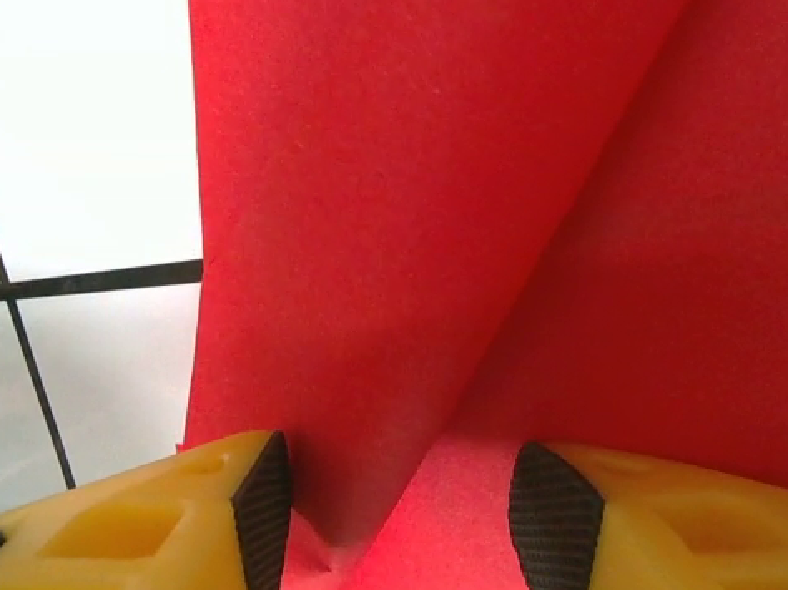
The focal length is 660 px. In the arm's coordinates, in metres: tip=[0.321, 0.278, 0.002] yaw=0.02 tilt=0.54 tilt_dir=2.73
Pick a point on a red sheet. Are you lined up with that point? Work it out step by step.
Red sheet: at (439, 0)
Going straight down, the gripper lands at: (417, 462)
Offset right in the picture ≈ 0.009 m
Offset up in the picture ≈ 0.062 m
Picture right, in the arm's axes = (cos(yaw), sin(yaw)) = (cos(0.02), sin(0.02)) = (1.000, 0.020)
Picture up, in the arm's axes = (-sin(yaw), cos(yaw)) = (-0.020, 1.000)
Move = offset right × picture right + offset up × picture up = 0.009 × (1.000, 0.020) + 0.062 × (-0.020, 1.000) = (0.008, 0.062) m
Goal = tip + move = (0.321, 0.278) + (0.008, 0.062) = (0.329, 0.340) m
Distance to move = √(0.008² + 0.062²) = 0.063 m
Lined up (within 0.02 m)? 0.063 ≥ 0.02, so no
